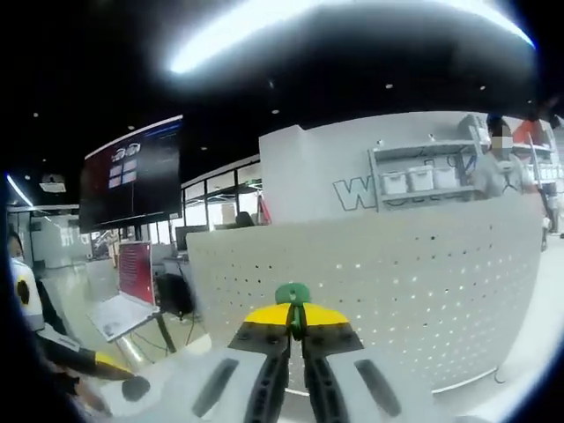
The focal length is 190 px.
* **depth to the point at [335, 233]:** 23.5 cm
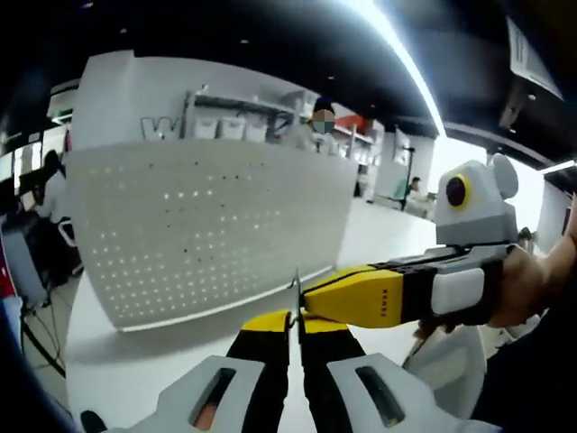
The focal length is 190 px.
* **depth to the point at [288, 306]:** 45.8 cm
